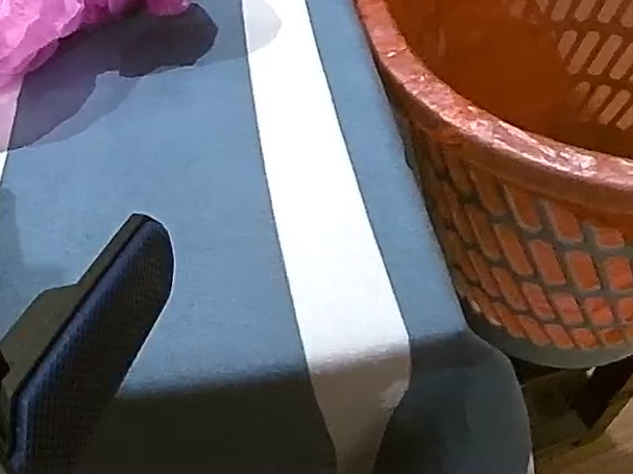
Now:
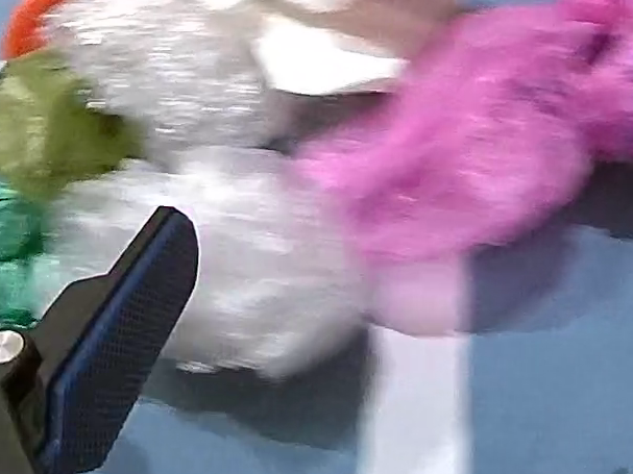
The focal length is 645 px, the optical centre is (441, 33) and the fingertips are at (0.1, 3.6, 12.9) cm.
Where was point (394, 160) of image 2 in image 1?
out of view
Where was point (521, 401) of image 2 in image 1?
[32, 188]
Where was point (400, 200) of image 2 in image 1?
out of view
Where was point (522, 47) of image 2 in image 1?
out of view
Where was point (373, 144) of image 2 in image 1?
out of view
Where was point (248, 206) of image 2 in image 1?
out of view
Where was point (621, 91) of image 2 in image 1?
out of view
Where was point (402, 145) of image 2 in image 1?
out of view
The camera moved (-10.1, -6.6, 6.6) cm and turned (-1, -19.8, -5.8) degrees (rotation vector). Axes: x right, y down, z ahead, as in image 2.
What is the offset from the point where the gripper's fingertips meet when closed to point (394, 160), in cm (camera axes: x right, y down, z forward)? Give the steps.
Same point in image 1: out of view, so can't triangulate
Estimated depth ≈ 20.8 cm
Right of the camera = (x - centre x) * depth / focal length = (394 - 441) * 20.8 / 645 = -1.5 cm
Down from the camera = (y - centre y) * depth / focal length = (160 - 33) * 20.8 / 645 = 4.1 cm
From the fingertips = (right, down, depth) - fingertips = (-1.5, 4.1, 20.8) - (0.1, 3.6, 12.9) = (-1.6, 0.5, 7.9) cm
Would the fingertips close on that exact spot? no
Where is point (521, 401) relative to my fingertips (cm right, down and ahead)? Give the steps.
Same point in image 1: (32, 188)
Lens distortion: too large to triangulate
Estimated depth ≈ 16.6 cm
Right of the camera ≈ 2.4 cm
Down from the camera ≈ 10.8 cm
From the fingertips = (right, down, depth) - fingertips = (2.4, 10.8, 16.6) - (0.1, 3.6, 12.9) = (2.3, 7.2, 3.7) cm
Would the fingertips close on that exact spot? no
